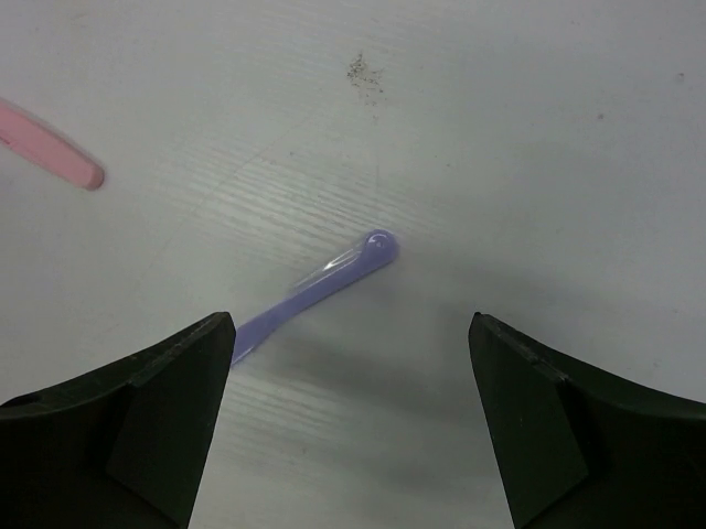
Query: Loading items starting from the right side of the image, is the thin pink pencil at (44, 149) loaded after or before the thin purple pencil at (320, 288)?
Result: after
Query: If the image is read out row by row starting from the top, is the thin pink pencil at (44, 149) reached after the thin purple pencil at (320, 288)?
Result: no
Query: When the thin purple pencil at (320, 288) is pulled away from the thin pink pencil at (44, 149), which side of the thin purple pencil at (320, 288) goes last, left or right?
Result: left
Query: Would a line sliding down from the top of the photo reach the thin pink pencil at (44, 149) before the thin purple pencil at (320, 288)?
Result: yes
